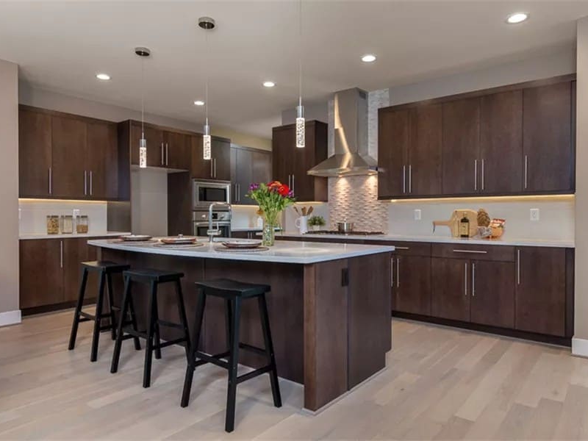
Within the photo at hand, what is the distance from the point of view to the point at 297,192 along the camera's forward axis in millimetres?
5676

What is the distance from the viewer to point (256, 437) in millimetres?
2042

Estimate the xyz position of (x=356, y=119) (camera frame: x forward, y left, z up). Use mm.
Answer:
(5079, -795, 1293)

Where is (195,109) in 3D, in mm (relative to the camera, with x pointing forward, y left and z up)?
(6068, 1509, 1688)

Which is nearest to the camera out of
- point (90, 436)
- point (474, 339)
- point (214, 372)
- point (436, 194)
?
point (90, 436)

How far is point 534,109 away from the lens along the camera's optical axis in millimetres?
3775

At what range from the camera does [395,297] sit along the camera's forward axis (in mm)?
4402

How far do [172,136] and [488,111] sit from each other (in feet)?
13.9

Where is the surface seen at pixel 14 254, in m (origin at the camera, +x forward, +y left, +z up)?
(4.20, 2.95, -0.36)

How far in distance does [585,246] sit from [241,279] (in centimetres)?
283

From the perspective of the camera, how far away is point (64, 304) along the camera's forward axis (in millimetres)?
4831

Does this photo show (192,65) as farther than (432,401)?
Yes

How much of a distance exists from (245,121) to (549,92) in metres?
4.62

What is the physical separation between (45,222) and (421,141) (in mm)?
4775

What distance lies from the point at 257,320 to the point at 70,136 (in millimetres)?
3784

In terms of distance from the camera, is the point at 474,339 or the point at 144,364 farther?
the point at 474,339

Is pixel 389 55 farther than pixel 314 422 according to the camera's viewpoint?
Yes

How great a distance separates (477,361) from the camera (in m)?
3.14

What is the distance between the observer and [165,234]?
6473 mm

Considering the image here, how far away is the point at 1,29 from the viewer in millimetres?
3392

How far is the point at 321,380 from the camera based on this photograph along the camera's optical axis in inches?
91.8

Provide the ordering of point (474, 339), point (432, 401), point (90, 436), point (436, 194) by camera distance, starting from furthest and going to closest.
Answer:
point (436, 194), point (474, 339), point (432, 401), point (90, 436)

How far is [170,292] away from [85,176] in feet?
8.66
